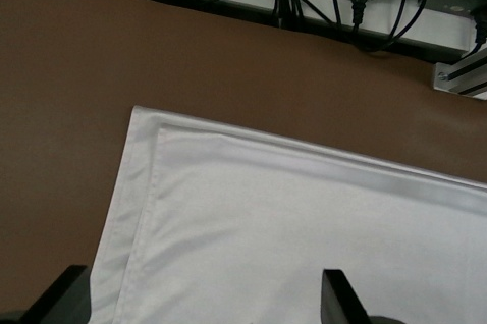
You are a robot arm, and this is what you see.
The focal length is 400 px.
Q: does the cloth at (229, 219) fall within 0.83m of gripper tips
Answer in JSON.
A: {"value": true}
